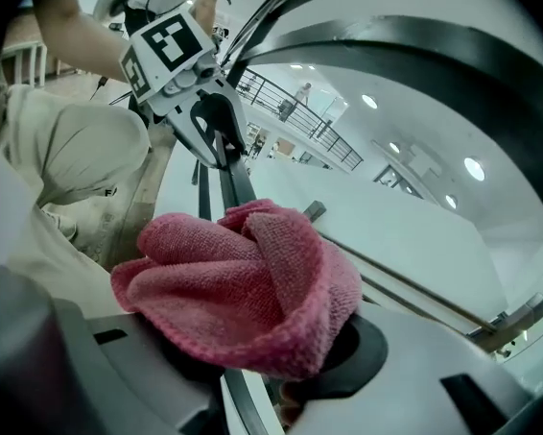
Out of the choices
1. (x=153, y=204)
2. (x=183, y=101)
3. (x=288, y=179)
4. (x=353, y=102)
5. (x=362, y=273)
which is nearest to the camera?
(x=183, y=101)

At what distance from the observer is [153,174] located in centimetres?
60.7

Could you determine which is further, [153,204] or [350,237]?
[350,237]

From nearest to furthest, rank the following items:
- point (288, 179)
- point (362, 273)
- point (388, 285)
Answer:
point (388, 285), point (362, 273), point (288, 179)

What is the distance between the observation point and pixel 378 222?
128.1cm

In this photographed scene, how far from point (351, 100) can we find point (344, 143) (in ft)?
6.583

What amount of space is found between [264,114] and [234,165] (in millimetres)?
5005

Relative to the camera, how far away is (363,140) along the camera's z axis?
613.4cm

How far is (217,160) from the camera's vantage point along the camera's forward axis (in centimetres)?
20.1

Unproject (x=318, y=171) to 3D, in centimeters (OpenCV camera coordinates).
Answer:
(68.1, -66.6, 200.3)

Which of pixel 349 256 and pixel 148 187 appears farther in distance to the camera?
pixel 349 256

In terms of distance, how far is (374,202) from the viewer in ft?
4.401

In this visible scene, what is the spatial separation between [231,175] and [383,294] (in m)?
1.640

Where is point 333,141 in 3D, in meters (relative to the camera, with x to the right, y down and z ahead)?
(2.787, -3.445, 5.925)

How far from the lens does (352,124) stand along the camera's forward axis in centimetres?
531.2

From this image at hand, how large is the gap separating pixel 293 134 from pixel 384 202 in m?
4.653

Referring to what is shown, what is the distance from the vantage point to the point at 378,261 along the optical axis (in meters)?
1.206

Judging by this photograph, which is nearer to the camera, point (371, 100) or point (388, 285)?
point (388, 285)

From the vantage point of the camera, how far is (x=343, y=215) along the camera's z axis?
63.27 inches

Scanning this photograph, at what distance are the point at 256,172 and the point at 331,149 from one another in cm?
464.1

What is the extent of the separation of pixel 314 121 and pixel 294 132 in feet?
3.767

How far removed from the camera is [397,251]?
1.087m

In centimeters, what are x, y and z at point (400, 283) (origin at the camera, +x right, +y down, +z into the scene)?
(117.0, 59.5, 99.5)
